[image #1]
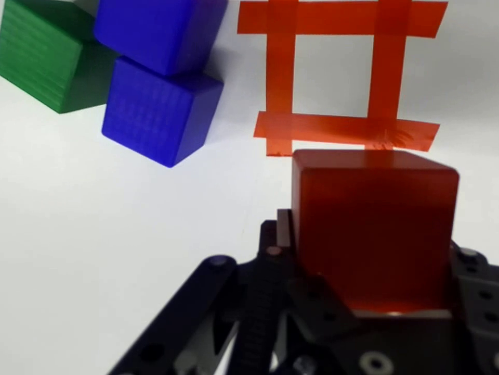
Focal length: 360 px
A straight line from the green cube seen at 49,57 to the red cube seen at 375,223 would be 204 millimetres long.
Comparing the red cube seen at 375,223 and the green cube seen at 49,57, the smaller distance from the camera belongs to the red cube.
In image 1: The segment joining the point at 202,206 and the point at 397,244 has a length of 188 millimetres.
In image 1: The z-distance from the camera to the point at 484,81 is 194 millimetres.
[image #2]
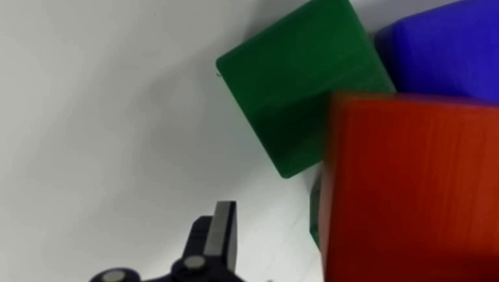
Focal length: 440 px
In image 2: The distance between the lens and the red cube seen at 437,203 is 105 millimetres.
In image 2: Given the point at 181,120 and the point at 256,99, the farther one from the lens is the point at 181,120.
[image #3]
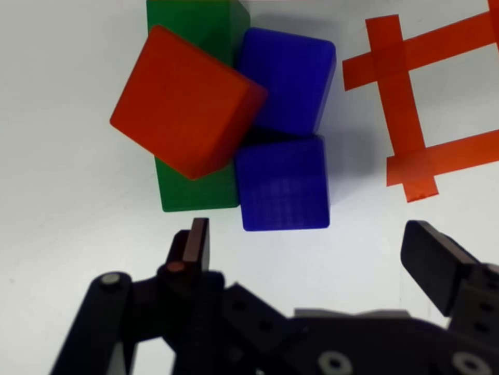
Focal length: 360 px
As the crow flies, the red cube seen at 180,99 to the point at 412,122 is 148 millimetres.
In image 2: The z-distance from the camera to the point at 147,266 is 229 millimetres.
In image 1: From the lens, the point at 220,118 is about 251 millimetres away.
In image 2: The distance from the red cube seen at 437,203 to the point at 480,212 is 10 millimetres.
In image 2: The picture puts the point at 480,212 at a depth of 104 millimetres.
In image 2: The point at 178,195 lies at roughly 220 millimetres from the camera.
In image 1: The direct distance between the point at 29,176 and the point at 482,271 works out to 343 millimetres.
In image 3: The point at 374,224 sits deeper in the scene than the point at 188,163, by 83 millimetres.
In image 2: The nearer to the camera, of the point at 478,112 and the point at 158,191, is the point at 478,112.
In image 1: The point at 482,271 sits 110 millimetres from the camera.
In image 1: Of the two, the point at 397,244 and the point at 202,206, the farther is the point at 202,206.
